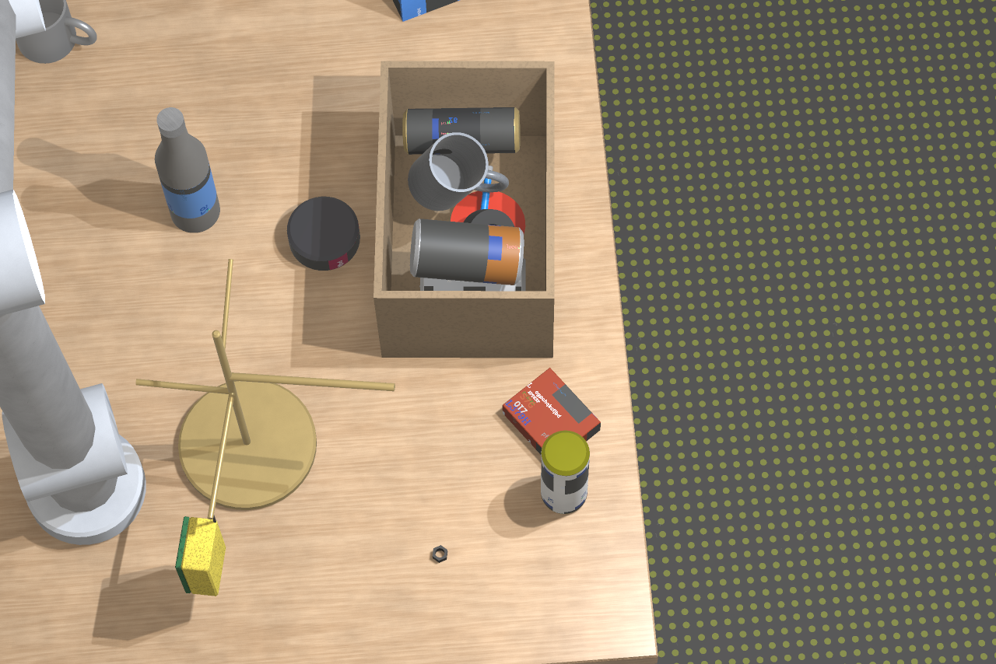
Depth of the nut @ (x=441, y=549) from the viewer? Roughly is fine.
about 2.8 m
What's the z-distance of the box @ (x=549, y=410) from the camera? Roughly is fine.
about 2.9 m
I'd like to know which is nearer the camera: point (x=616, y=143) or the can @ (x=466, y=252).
the can @ (x=466, y=252)
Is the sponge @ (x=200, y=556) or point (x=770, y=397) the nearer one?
the sponge @ (x=200, y=556)
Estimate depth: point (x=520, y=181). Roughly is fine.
about 3.0 m
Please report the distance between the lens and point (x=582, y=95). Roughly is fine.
about 3.1 m
